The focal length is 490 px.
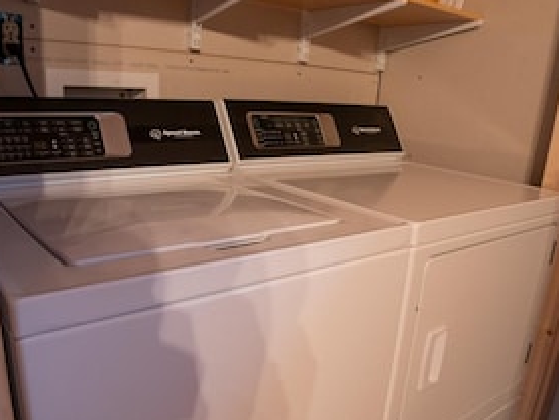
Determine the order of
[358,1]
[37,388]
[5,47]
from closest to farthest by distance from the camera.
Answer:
[37,388], [5,47], [358,1]

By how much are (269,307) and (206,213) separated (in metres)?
0.26

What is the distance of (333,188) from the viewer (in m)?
1.32

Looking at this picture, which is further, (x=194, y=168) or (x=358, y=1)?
(x=358, y=1)

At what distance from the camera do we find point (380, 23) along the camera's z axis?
207cm

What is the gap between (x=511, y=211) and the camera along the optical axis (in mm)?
1276

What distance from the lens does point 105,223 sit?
87cm

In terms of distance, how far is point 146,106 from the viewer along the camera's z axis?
1.28m

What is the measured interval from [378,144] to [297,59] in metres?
0.45

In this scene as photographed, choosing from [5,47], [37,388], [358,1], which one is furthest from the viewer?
[358,1]

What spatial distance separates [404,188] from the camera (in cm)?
139

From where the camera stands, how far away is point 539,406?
169 cm

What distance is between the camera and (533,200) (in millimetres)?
1375

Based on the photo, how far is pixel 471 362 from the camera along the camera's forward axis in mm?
1326

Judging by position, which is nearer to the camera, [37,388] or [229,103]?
[37,388]

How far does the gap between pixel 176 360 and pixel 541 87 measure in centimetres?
157

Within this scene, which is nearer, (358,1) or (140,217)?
(140,217)

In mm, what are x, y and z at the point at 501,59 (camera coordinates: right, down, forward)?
(785, -518, 1809)

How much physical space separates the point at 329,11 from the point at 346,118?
394mm

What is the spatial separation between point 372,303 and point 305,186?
44cm

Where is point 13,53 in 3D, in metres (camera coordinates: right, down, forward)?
(-0.68, -0.39, 1.30)

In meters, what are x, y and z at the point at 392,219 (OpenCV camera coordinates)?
(0.24, 0.03, 1.03)

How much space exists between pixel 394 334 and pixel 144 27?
3.76ft
